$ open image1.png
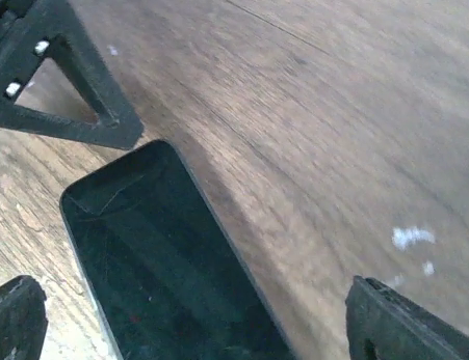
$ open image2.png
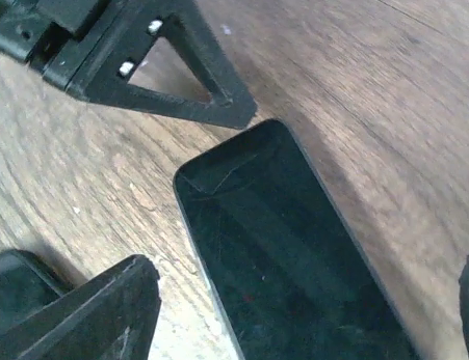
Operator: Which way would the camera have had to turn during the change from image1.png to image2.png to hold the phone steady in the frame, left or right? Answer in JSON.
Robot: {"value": "right"}
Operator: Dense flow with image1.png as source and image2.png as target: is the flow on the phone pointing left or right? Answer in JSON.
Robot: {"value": "right"}
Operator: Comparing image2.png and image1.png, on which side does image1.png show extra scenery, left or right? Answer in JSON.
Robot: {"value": "right"}
